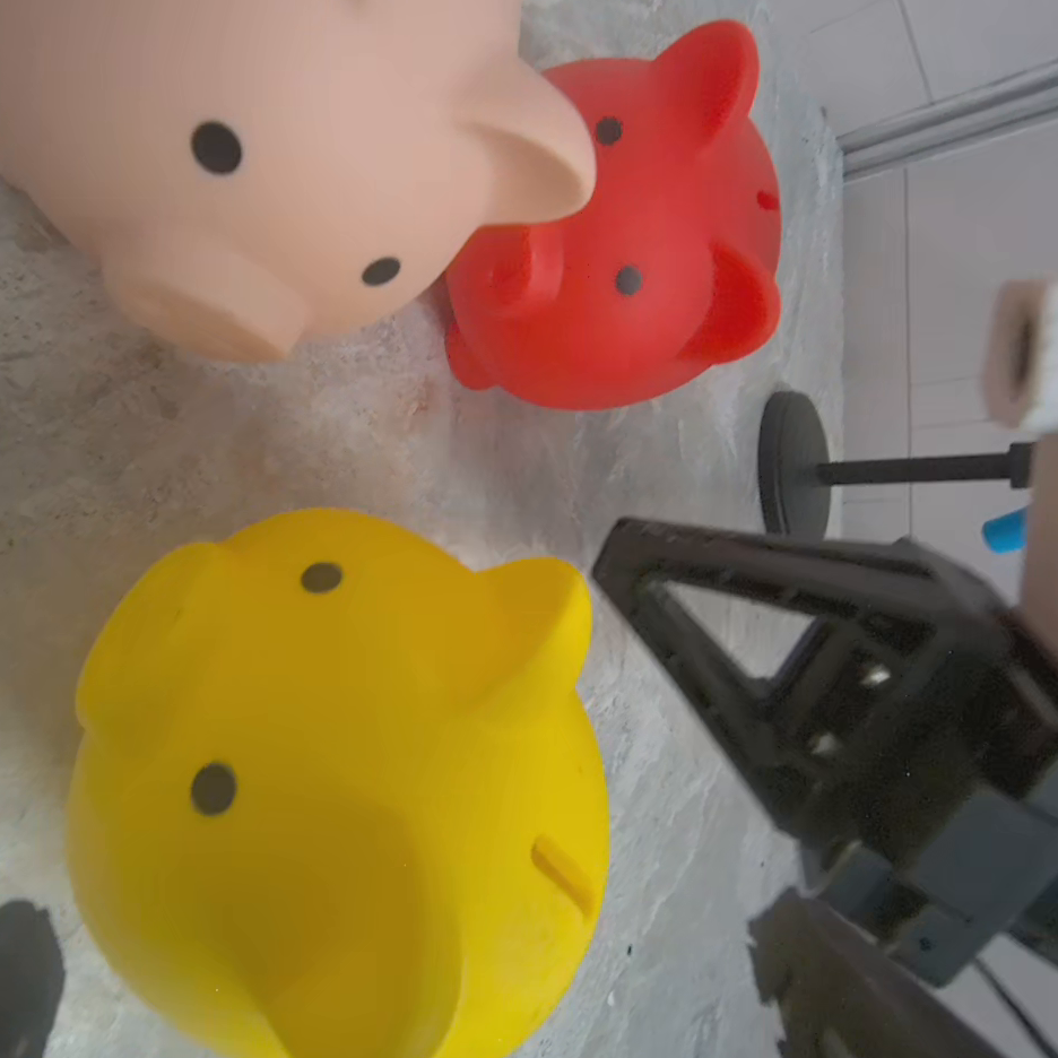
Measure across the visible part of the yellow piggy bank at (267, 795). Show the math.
Physical span: about 8.8 cm
Edges: (74, 781), (607, 821)
Span in pixels = sqrt((607 - 74)^2 + (821 - 781)^2) = 534 px
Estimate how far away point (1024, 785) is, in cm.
16.2
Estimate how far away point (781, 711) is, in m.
0.210
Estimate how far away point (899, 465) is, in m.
0.499
